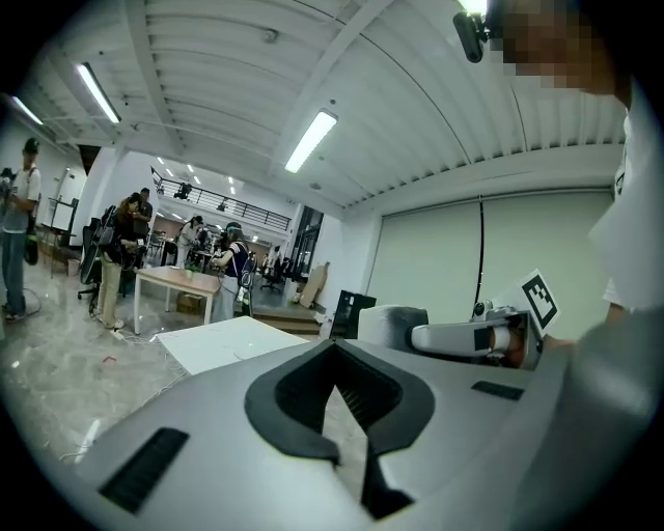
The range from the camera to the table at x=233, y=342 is 0.74 metres.
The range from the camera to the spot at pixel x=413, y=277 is 2.30 metres.
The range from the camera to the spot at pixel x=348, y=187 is 2.88 metres.
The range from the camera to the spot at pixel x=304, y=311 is 3.66 metres.
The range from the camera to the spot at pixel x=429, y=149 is 1.51 metres.
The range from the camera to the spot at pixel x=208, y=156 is 2.20 metres.
